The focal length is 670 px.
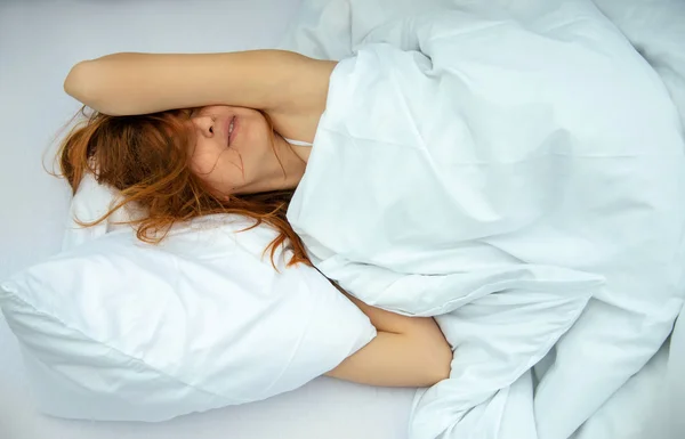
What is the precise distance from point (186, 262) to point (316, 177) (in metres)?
0.22

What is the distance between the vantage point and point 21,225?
1086 mm

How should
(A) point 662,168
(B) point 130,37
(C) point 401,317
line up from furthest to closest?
1. (B) point 130,37
2. (C) point 401,317
3. (A) point 662,168

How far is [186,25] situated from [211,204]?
425mm

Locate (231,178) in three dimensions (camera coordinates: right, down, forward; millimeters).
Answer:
(-165, -61, 994)

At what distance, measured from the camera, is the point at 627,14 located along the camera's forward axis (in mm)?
987

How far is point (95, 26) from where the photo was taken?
1.26 m

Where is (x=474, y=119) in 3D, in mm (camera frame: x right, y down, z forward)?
(177, -135, 900)

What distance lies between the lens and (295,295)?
3.11ft

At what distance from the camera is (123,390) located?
0.88 meters

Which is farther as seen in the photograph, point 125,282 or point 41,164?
point 41,164

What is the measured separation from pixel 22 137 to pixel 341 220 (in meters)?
0.60

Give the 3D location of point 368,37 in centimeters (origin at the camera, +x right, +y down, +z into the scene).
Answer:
(4, -31, 115)

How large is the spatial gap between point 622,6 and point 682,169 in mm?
300

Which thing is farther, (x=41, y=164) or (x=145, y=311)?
(x=41, y=164)

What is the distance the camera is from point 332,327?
3.07ft

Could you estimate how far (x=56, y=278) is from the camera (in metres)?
0.88

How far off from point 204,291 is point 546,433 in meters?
0.50

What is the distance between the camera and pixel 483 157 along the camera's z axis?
2.94 ft

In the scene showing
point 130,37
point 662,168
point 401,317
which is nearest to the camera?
point 662,168

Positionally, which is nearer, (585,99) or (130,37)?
(585,99)

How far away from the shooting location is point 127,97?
932 millimetres

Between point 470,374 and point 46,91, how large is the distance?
87cm
